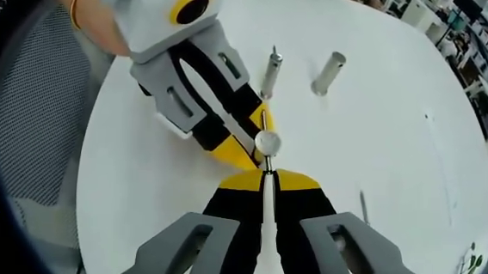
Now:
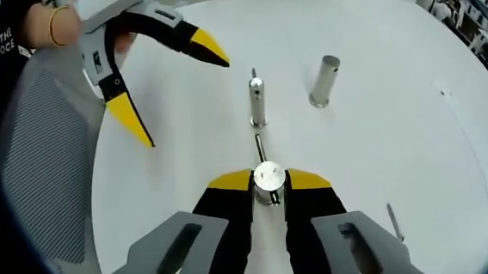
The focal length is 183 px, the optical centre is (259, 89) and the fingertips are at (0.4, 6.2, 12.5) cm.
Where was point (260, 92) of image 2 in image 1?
[278, 65]
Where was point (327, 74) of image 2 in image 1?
[332, 68]
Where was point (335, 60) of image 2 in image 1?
[342, 58]
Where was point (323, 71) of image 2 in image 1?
[329, 64]
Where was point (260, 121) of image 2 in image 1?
[267, 92]
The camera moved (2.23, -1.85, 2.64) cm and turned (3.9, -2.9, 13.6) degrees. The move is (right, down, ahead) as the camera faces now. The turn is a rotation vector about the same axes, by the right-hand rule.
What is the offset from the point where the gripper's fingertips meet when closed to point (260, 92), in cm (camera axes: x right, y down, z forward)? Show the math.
Same point in image 1: (278, 65)
Lens distortion: small
Without the rotation = (278, 65) rotated by (-3.9, 2.9, -13.6) degrees = (282, 72)
Parallax in x = 282 - 260 = 22 px
Pixels from centre = 282 - 259 = 23 px
Depth = (focal length · move right - pixels from centre · move ahead) / parallax = (183 · 2.23 - 23 · 2.64) / 22 = (408.09 - 60.72) / 22 = 347.37 / 22 = 15.8 cm
Right of the camera = (x - centre x) · depth / focal length = (260 - 259) · 15.8 / 183 = 0.1 cm
Down from the camera = (y - centre y) · depth / focal length = (92 - 89) · 15.8 / 183 = 0.3 cm
Offset = (right, down, depth) - fingertips = (0.1, 0.3, 15.8) - (0.4, 6.2, 12.5) = (-0.3, -5.9, 3.3) cm
Between the fingers? no
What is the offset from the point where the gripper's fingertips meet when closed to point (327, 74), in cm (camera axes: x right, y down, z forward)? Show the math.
Same point in image 1: (332, 68)
Lens distortion: too large to triangulate
Estimated depth ≈ 17.8 cm
Right of the camera ≈ 6.9 cm
Down from the camera ≈ -1.6 cm
Offset = (right, down, depth) - fingertips = (6.9, -1.6, 17.8) - (0.4, 6.2, 12.5) = (6.5, -7.8, 5.3) cm
Between the fingers? no
